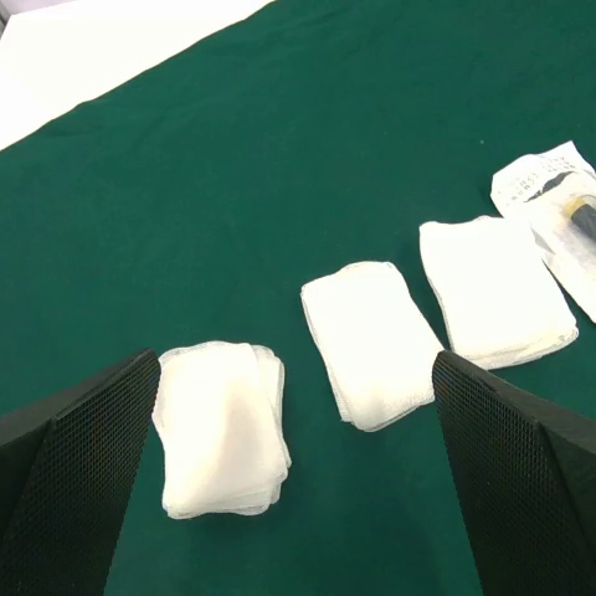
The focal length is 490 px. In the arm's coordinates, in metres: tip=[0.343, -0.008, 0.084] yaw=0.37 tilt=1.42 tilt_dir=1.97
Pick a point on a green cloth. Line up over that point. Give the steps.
Green cloth: pixel (167, 217)
Where the gripper would land: (327, 434)
Error right in the image: about -0.092 m
Error up in the image: about 0.131 m
Image right, in the arm's axes = (cos(yaw), sin(yaw)) = (cos(0.37), sin(0.37)) = (0.932, 0.362)
Image up, in the arm's axes = (-sin(yaw), cos(yaw)) = (-0.362, 0.932)
Move = error right * image right + error up * image up = -0.092 * (0.932, 0.362) + 0.131 * (-0.362, 0.932) = (-0.133, 0.089) m
New position = tip + move = (0.343, -0.008) + (-0.133, 0.089) = (0.210, 0.081) m
Distance to move = sqrt((-0.133)^2 + 0.089^2) = 0.160 m
Lined up to begin with (within 0.02 m)? 0.160 >= 0.02, so no
